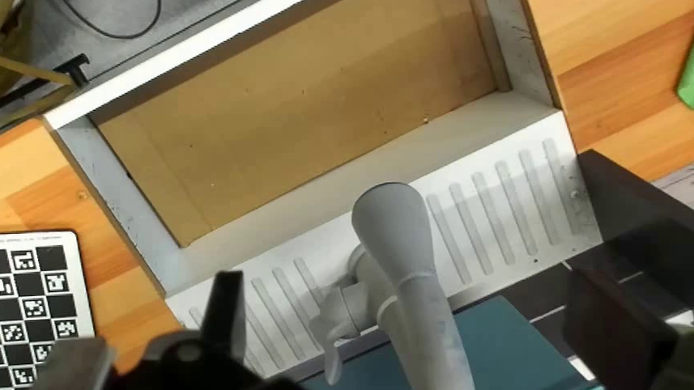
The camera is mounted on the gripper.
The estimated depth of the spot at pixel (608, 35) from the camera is 40.4 centimetres.
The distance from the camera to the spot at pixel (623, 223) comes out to 43.1 centimetres.
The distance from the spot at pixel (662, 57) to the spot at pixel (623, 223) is 11.3 centimetres.
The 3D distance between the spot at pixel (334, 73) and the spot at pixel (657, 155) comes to 25.7 centimetres.
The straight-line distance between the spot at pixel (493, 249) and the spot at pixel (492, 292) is 3.4 centimetres.
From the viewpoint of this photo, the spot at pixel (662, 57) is 41.5 centimetres away.
